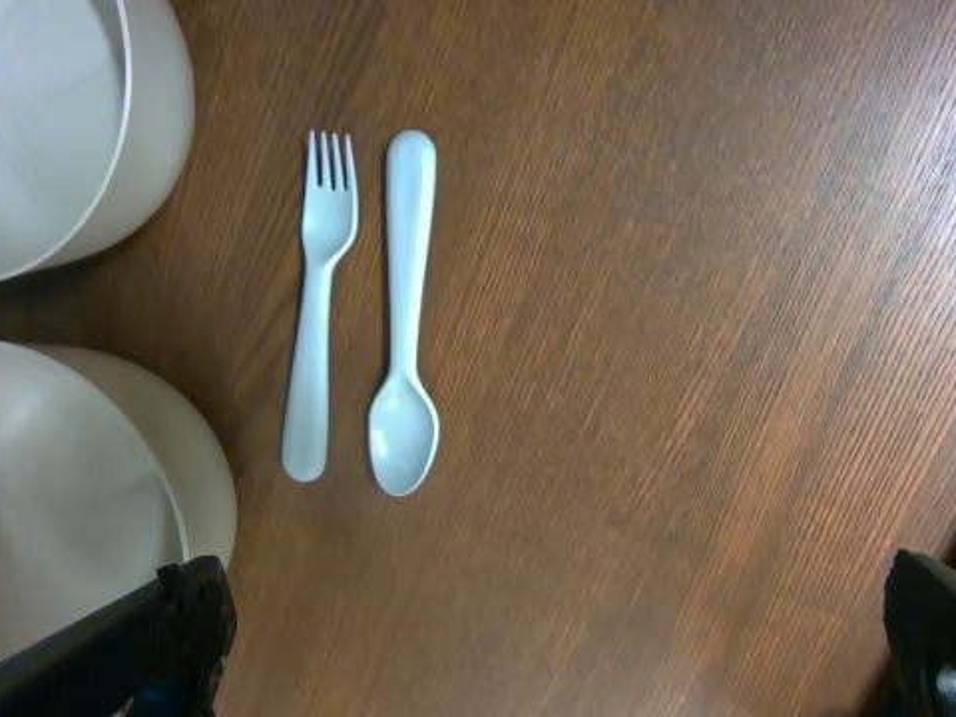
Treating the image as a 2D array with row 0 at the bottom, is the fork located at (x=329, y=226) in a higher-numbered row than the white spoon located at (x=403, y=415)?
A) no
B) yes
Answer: B) yes
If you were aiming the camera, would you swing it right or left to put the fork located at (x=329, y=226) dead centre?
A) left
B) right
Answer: A) left
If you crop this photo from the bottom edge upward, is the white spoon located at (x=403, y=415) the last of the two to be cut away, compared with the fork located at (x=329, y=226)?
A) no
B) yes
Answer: A) no
